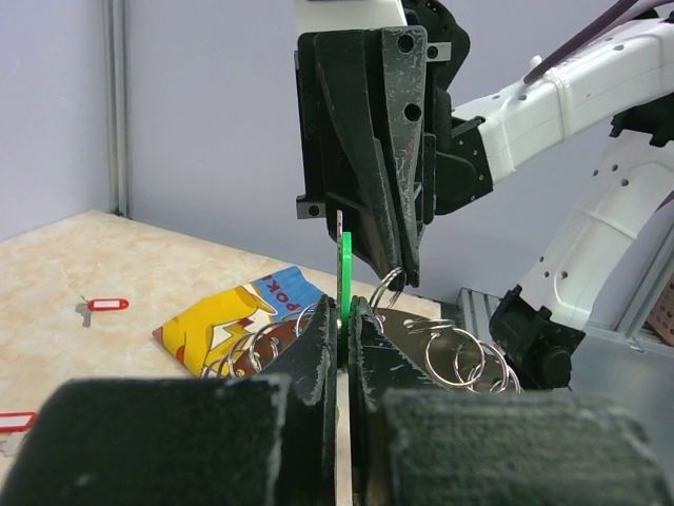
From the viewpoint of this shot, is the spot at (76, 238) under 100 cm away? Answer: Yes.
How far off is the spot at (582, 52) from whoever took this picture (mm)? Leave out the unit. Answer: 320
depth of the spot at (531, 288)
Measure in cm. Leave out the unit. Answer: 43.3
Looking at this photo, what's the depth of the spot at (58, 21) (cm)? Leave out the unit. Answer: 64.5
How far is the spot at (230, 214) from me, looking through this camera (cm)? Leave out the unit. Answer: 83.9
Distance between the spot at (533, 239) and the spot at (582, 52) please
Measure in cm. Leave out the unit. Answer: 46.0
